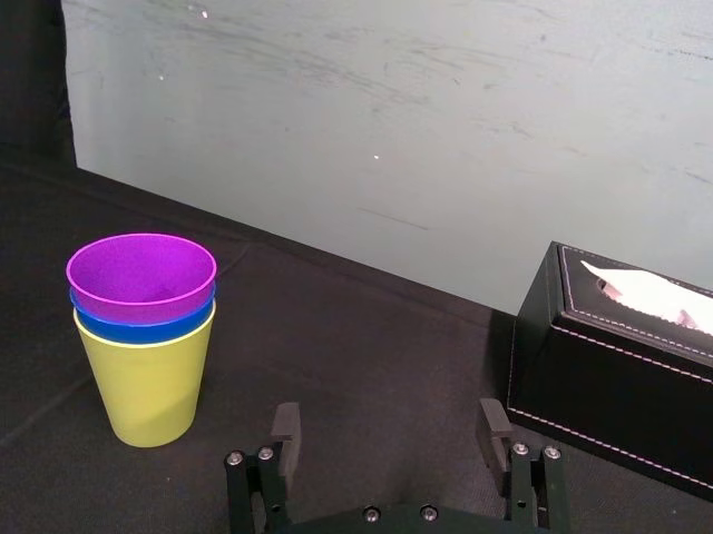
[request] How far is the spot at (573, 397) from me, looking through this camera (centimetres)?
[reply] 28.6 cm
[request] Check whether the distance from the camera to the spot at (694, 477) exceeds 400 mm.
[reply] No
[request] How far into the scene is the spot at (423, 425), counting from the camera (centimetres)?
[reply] 29.3 cm
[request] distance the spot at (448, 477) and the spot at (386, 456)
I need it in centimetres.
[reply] 3.9 cm
